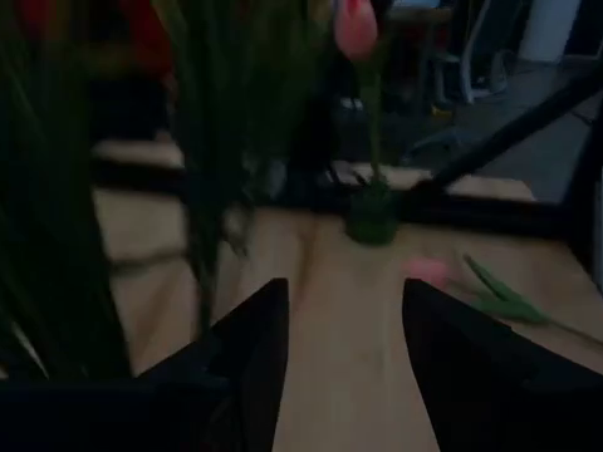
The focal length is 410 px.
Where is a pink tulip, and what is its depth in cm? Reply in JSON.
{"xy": [356, 20], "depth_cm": 27.3}
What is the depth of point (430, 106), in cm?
307.7
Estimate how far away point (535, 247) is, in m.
0.525
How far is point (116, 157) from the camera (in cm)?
68.8
